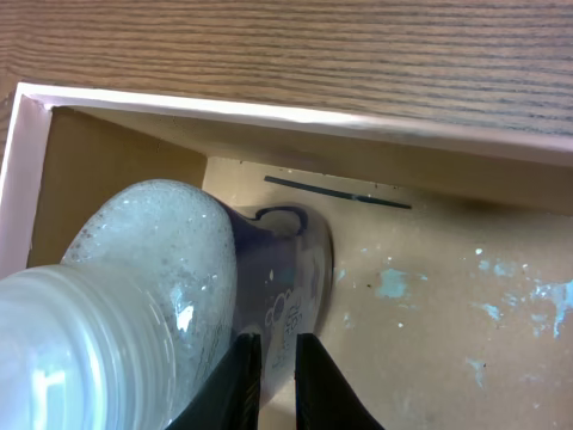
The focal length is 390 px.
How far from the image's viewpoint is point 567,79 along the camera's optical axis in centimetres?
15.2

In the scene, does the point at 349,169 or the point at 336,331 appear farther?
the point at 336,331

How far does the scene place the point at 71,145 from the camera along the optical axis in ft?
0.384

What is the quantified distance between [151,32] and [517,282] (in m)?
0.222

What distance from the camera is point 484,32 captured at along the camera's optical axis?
16.2cm

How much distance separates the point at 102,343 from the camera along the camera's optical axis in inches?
3.00

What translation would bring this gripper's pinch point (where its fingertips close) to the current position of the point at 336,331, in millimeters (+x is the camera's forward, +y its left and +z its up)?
(80, -26, -18)

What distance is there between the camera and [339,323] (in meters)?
0.175

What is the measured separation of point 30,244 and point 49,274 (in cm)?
4.0

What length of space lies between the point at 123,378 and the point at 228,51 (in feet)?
0.559

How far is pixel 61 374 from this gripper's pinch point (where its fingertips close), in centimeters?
4.5

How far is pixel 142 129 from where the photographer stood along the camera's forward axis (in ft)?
0.452

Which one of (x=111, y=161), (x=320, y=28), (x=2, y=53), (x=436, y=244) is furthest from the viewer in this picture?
(x=2, y=53)

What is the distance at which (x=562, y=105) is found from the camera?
0.152 metres

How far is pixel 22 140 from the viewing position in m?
0.104

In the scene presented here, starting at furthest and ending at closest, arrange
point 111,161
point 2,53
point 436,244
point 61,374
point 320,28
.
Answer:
point 2,53 → point 320,28 → point 436,244 → point 111,161 → point 61,374

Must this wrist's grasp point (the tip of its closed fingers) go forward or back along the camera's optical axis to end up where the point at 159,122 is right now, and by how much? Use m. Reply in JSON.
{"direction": "forward", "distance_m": 0.020}

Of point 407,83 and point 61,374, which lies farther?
point 407,83

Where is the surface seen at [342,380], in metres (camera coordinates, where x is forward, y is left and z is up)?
(0.069, -0.010, -0.029)

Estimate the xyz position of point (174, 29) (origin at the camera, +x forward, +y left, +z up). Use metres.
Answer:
(0.212, 0.062, 0.104)

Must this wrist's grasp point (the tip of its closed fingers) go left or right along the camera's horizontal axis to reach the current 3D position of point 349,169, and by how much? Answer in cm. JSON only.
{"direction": "right", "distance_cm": 2.8}

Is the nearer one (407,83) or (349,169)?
(349,169)

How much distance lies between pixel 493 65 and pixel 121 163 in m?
0.153

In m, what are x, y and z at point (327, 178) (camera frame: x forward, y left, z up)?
(0.179, -0.019, 0.017)

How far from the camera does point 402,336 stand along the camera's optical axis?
0.166m

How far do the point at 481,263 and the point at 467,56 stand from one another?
0.086 m

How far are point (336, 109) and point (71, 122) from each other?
0.112 m
